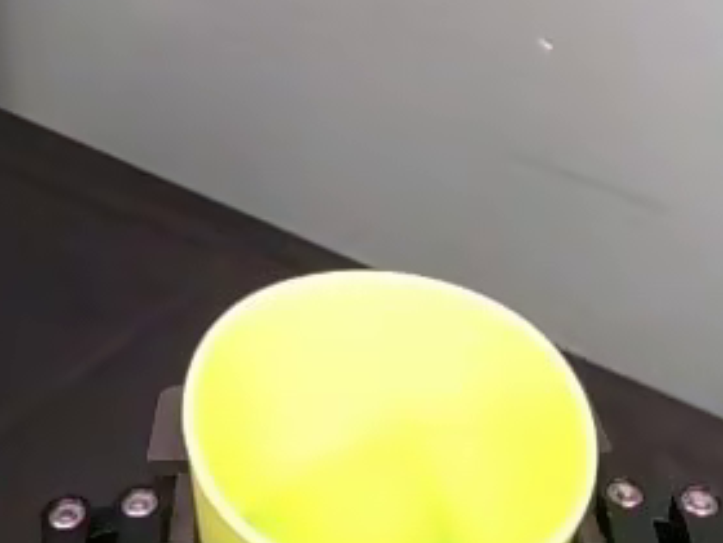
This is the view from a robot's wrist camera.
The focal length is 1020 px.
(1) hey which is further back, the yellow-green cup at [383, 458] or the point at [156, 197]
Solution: the point at [156, 197]
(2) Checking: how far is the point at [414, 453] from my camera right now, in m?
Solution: 0.19 meters
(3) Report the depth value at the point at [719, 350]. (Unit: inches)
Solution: 29 inches
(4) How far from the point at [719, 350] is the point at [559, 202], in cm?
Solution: 15 centimeters
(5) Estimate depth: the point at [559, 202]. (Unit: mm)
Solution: 746 millimeters
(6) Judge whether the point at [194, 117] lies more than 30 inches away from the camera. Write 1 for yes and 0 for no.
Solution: 1
